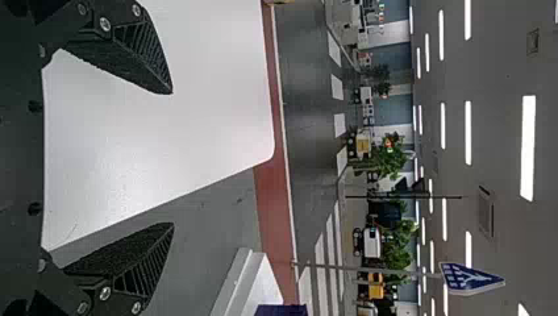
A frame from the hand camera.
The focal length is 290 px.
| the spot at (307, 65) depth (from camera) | 446.4 cm |
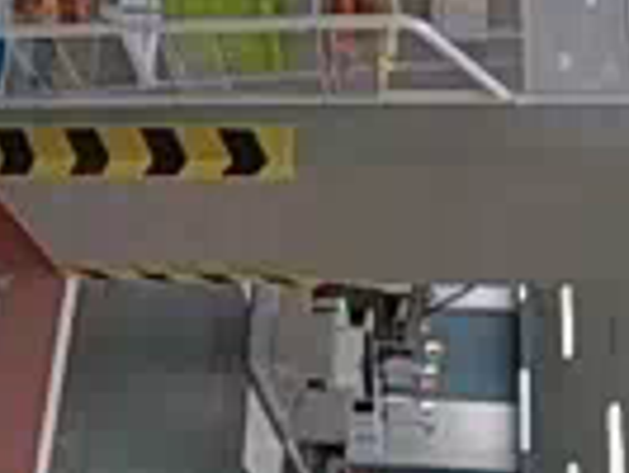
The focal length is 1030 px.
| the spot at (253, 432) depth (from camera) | 705.4 cm |
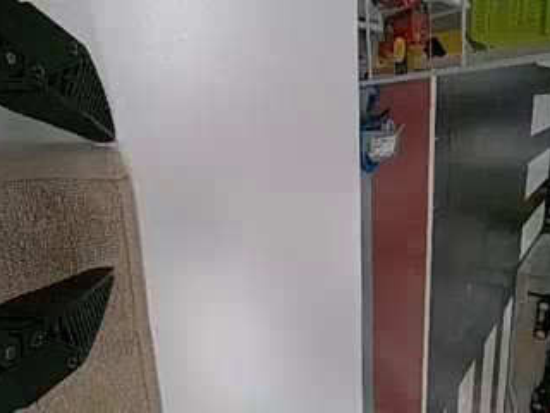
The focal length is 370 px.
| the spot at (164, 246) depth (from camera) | 23.2 cm |
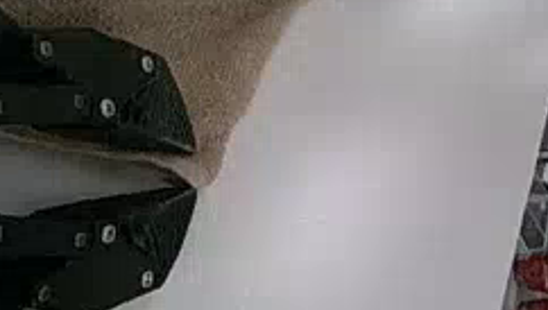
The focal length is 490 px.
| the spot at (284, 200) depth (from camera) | 26.2 cm |
